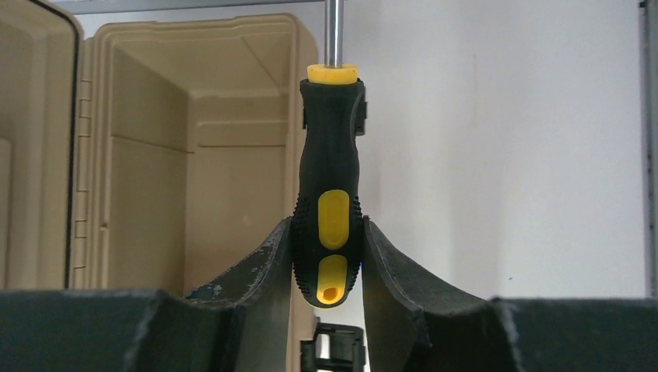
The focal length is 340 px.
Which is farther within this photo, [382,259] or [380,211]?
[380,211]

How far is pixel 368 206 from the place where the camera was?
0.494 meters

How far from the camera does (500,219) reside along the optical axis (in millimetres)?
473

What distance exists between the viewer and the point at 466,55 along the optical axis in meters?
0.488

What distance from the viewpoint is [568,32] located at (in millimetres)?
473

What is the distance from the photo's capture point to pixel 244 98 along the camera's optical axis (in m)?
0.518

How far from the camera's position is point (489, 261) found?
1.549 feet

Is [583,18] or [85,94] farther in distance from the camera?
[583,18]

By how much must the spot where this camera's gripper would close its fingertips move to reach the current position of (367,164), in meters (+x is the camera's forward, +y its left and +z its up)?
(0.347, -0.054, 0.049)

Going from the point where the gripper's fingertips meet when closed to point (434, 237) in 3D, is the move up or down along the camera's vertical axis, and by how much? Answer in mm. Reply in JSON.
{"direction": "down", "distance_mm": 57}

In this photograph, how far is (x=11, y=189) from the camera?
304 millimetres

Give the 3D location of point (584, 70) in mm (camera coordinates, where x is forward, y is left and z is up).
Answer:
(469, -358, 164)

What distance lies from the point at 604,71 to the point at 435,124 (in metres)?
0.244

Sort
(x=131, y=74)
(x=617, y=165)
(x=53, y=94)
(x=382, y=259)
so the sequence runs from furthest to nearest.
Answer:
(x=617, y=165), (x=131, y=74), (x=53, y=94), (x=382, y=259)

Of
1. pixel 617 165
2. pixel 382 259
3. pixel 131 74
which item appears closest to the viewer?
pixel 382 259

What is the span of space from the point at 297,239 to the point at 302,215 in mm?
10

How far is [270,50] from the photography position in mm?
391

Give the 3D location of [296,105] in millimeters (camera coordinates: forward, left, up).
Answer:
(337, 35, 81)

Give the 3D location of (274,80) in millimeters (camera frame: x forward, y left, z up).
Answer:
(473, 82, 150)

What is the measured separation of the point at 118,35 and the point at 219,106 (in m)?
0.170

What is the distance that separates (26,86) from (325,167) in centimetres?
35.3

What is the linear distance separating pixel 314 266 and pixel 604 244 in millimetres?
502

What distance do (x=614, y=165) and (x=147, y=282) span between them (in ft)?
2.129

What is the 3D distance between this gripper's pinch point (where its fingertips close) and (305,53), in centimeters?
24.9

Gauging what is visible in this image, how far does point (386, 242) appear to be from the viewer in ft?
0.363

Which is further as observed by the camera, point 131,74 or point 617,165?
point 617,165

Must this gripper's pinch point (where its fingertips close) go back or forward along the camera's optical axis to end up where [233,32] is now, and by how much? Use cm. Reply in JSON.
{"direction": "forward", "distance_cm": 21.3}
